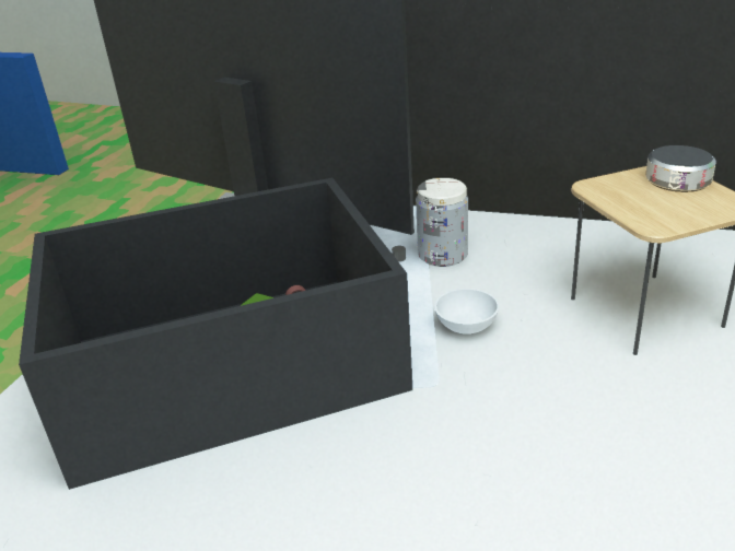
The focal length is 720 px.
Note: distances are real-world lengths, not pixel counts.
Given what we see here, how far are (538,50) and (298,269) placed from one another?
23.64 inches

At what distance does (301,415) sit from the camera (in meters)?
0.860

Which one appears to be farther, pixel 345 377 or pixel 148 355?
pixel 345 377

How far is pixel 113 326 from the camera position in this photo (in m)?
1.046

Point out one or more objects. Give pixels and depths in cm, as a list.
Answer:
- bowl (466,309): 103.1 cm
- can (680,168): 90.3 cm
- jar (442,222): 110.6 cm
- monitor (268,95): 111.9 cm

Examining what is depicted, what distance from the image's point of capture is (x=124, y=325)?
41.38 inches

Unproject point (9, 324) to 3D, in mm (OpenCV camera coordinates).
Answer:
(-1272, 173, 2663)

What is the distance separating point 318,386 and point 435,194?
0.393 metres

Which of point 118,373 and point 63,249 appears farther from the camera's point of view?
point 63,249

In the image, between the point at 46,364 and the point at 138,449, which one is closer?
the point at 46,364

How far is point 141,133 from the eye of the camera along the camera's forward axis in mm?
1337

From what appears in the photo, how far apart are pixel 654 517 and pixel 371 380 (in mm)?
345

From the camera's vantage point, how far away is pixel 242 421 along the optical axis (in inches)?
32.88

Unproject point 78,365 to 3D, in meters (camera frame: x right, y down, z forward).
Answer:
(-0.286, 0.089, 0.736)

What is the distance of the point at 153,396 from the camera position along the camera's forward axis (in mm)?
781

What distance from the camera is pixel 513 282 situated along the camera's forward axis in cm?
109.8

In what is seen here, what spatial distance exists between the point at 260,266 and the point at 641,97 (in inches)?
29.20

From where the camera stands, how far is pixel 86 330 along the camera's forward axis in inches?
40.82
